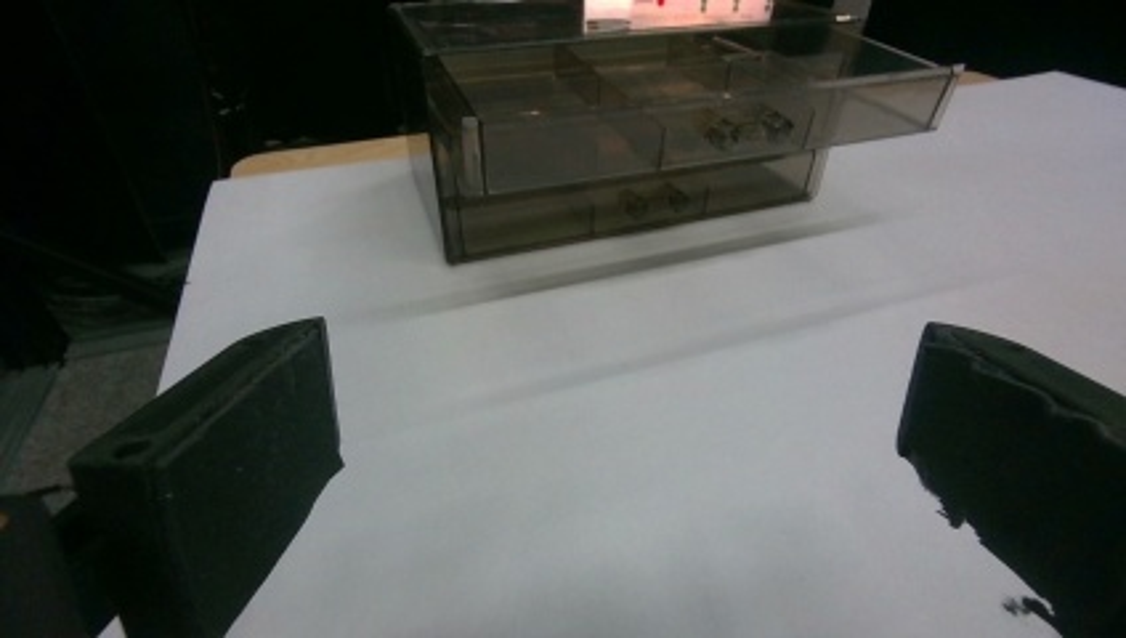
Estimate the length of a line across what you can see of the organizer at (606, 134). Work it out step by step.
Actual size ≈ 24.1 cm
Edges: (425, 134), (953, 81)
Size in pixels = sqrt((953 - 425)^2 + (134 - 81)^2) = 531 px
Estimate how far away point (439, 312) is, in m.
0.279
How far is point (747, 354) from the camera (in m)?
0.255
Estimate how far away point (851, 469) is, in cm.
20.8
